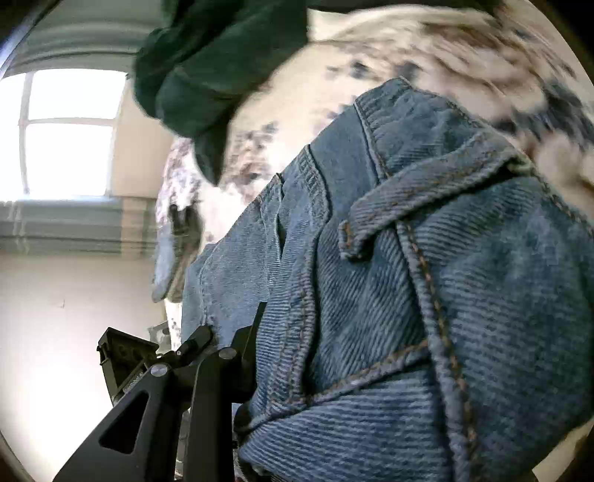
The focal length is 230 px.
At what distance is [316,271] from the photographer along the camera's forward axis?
0.279ft

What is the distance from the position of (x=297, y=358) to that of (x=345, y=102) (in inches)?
16.89

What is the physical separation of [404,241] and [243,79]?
2.218ft

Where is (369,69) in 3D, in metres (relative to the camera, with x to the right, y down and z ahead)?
(0.132, -0.324, 0.292)

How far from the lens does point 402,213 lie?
6.6 centimetres

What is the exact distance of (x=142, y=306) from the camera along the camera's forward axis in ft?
6.564

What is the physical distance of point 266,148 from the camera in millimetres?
541

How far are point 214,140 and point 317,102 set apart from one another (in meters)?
0.454

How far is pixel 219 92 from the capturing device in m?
0.535

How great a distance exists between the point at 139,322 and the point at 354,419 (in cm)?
254.6

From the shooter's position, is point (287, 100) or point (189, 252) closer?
point (287, 100)

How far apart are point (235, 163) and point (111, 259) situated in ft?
6.727

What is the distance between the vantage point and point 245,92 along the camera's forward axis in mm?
566

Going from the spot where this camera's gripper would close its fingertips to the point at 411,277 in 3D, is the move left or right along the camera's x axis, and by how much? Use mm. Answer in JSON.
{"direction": "right", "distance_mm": 31}

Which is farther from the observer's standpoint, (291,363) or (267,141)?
(267,141)

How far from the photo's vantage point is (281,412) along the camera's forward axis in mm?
55

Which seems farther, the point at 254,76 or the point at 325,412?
the point at 254,76

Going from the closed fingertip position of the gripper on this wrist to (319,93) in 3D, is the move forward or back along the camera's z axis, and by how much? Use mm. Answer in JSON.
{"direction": "forward", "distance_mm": 267}

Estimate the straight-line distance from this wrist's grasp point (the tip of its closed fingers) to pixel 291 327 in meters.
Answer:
0.054

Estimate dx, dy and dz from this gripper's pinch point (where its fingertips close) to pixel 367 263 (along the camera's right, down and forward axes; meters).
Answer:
(0.023, -0.033, -0.056)

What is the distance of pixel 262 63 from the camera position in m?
0.447

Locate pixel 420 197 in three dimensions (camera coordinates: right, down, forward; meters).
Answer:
(0.040, -0.017, 0.063)

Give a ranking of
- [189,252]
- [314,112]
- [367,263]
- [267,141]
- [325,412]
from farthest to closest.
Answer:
1. [189,252]
2. [267,141]
3. [314,112]
4. [367,263]
5. [325,412]

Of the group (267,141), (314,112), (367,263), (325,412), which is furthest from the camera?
(267,141)

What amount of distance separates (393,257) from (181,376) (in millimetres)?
93

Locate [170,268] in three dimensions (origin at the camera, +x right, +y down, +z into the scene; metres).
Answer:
(-0.514, 0.069, 0.839)

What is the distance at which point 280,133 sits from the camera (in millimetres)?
493
